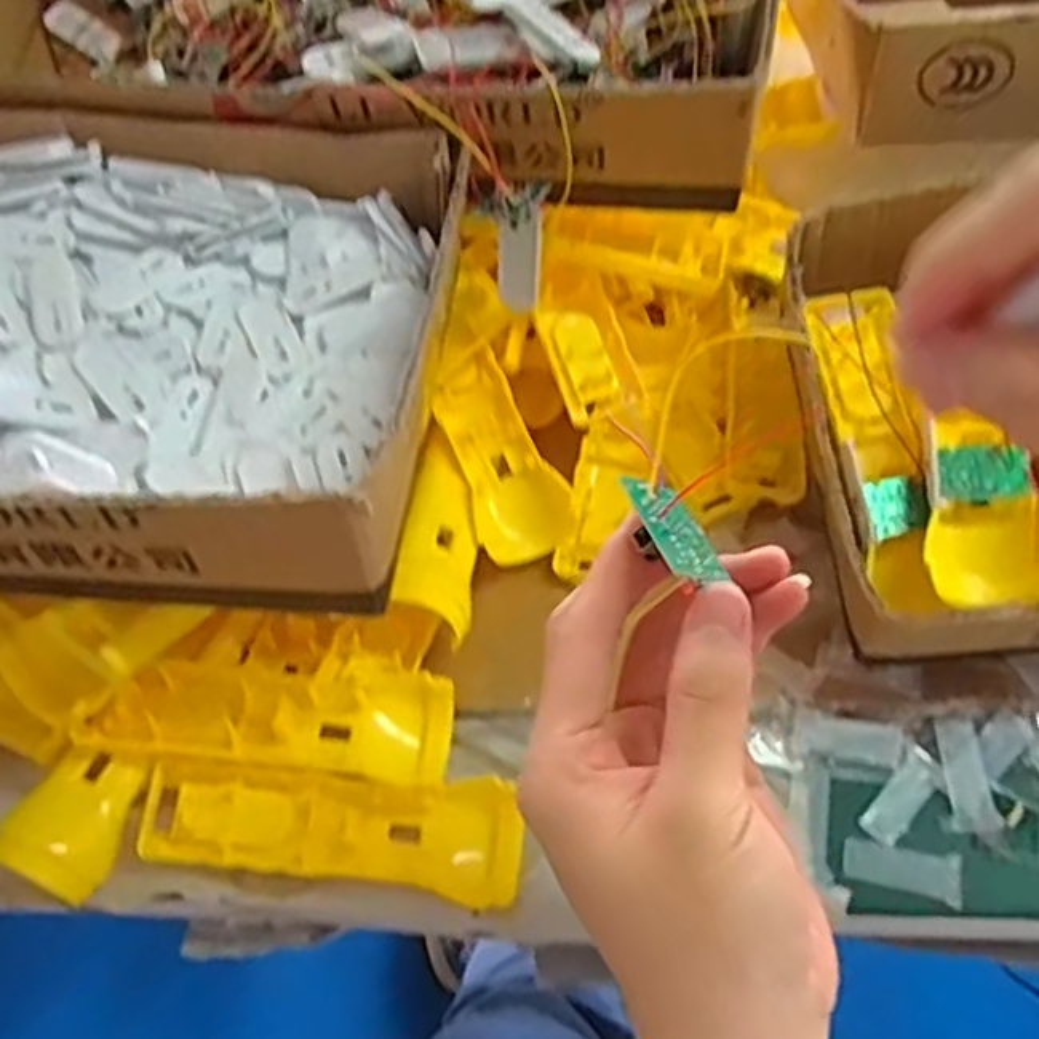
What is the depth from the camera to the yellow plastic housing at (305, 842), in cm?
43.1
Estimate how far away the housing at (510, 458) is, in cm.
51.7
